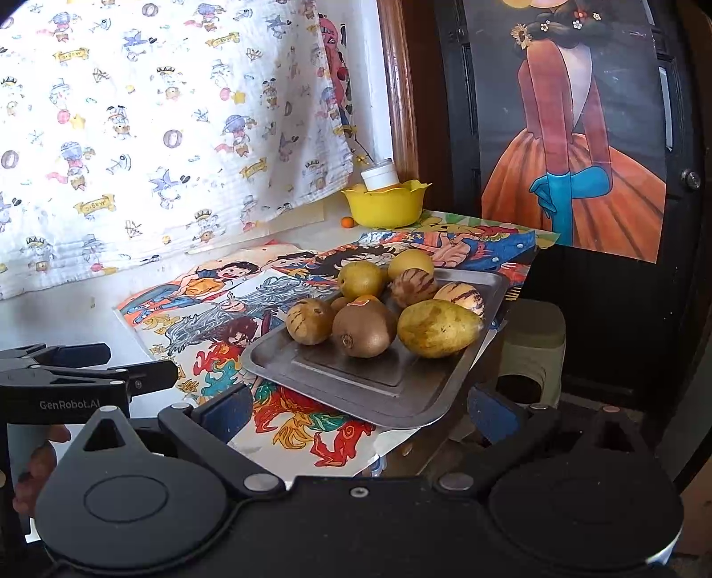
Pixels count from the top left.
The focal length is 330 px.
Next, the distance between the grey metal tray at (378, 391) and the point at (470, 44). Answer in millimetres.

Somewhere around 1071 mm.

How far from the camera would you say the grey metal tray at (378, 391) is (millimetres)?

The camera is 265 mm from the grey metal tray at (378, 391).

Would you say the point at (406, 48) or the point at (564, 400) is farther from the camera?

The more distant is the point at (564, 400).

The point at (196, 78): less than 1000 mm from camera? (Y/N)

Y

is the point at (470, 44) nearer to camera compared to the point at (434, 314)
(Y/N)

N

